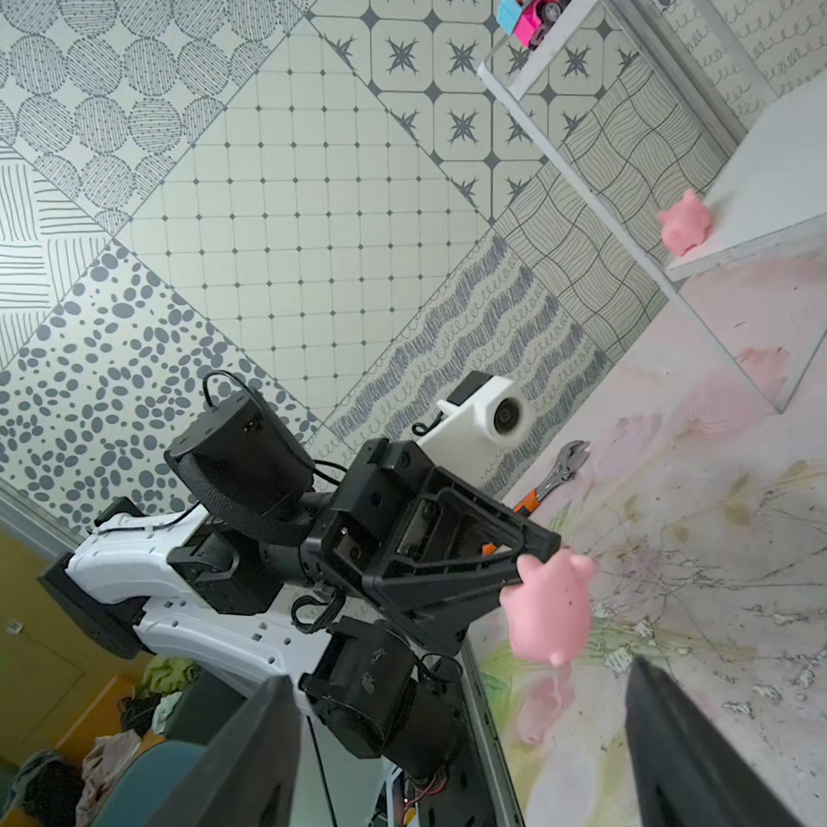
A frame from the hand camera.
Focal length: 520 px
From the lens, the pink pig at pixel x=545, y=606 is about 195 mm away.
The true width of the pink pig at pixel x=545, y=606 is 35 mm.
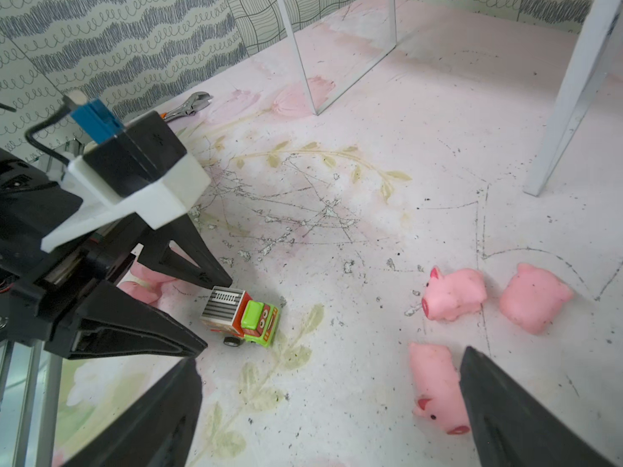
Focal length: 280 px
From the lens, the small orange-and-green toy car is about 216 mm away.
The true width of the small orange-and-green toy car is 57 mm.
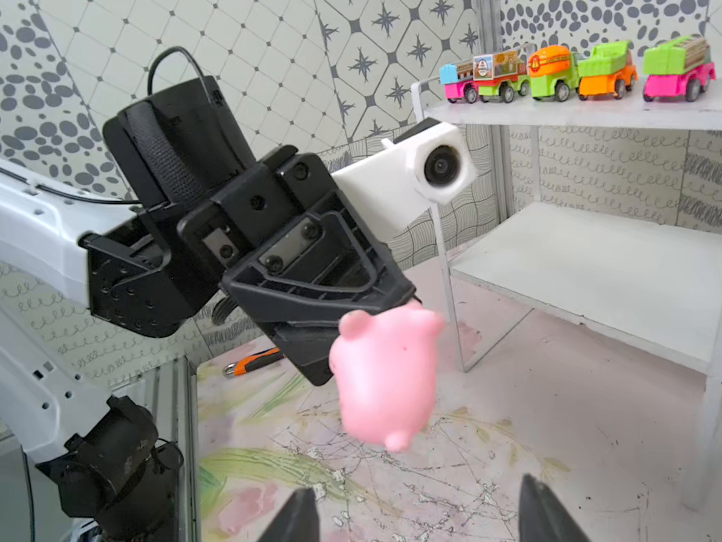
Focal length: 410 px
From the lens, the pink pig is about 120 mm away.
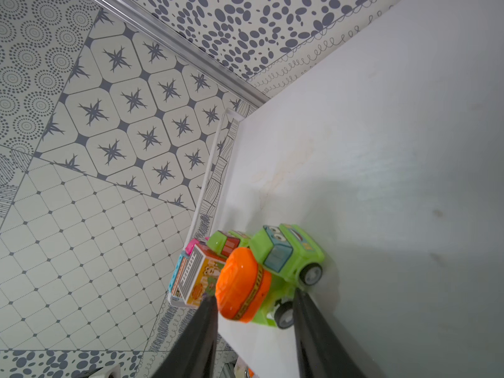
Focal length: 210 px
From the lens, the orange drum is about 95 mm away.
